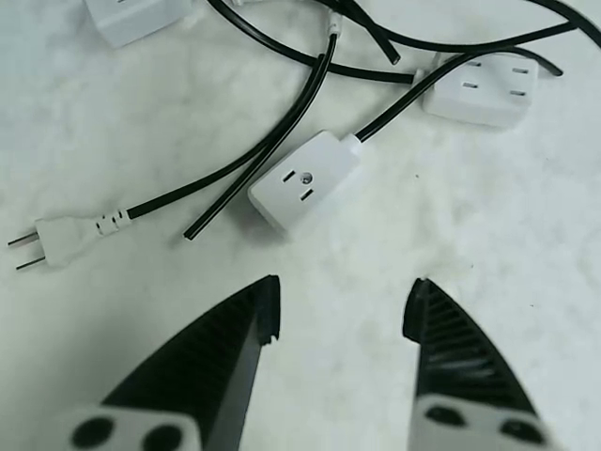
[request] Checking: how far is the loose two-prong plug at pixel (59, 241) from my camera right now? Use mm. Digits only.
[reply] 195
[request] Looking at this photo, what's the depth of the white socket at pixel (302, 181)? Use mm. Digits only.
[reply] 189
[request] Tell me the distance between the camera and the point at (125, 416). Use mm. Digits only.
[reply] 75
[request] Is the camera more than 400 millimetres away from the point at (56, 336)? Answer yes or no.
[reply] No.
[request] Estimate how far from the lens the point at (587, 306) is. Use mm. Digits only.
[reply] 200
[request] How far back from the lens is the point at (490, 243)? Use mm. Digits only.
[reply] 205
[request] How far away from the viewer does the point at (508, 178) sit? Use mm. Digits only.
[reply] 212
